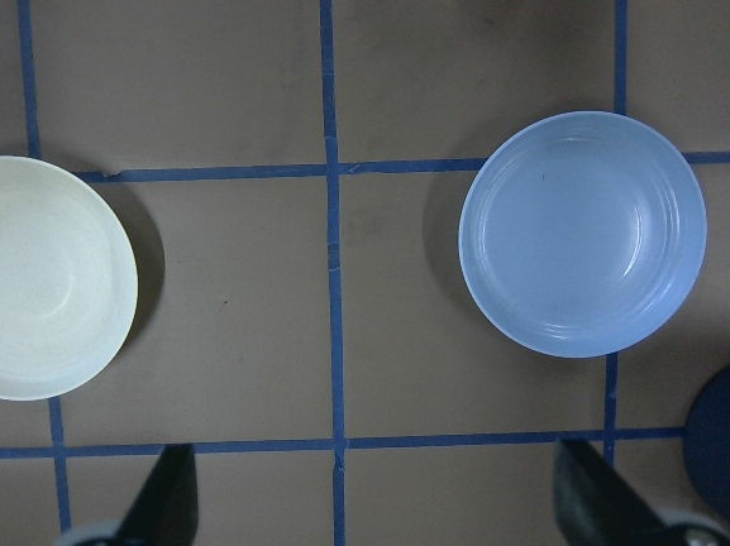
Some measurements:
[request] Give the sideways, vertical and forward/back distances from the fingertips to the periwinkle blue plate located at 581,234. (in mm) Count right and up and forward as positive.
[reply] (200, 27, 340)
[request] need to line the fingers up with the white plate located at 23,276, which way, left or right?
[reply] left
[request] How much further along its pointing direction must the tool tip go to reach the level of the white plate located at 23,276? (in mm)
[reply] 337
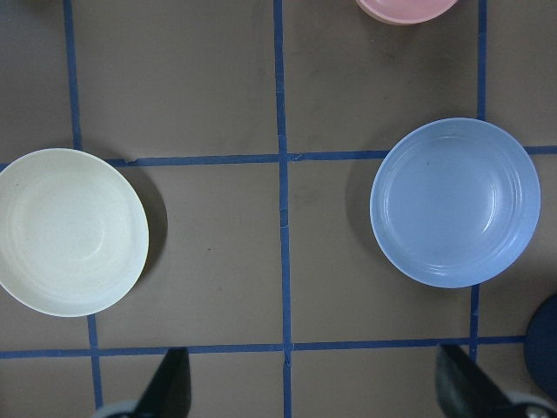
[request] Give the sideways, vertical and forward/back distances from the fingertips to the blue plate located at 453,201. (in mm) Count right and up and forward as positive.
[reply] (198, 30, 339)
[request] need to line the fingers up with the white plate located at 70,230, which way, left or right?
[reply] left
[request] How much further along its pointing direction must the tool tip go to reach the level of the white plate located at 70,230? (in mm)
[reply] 336
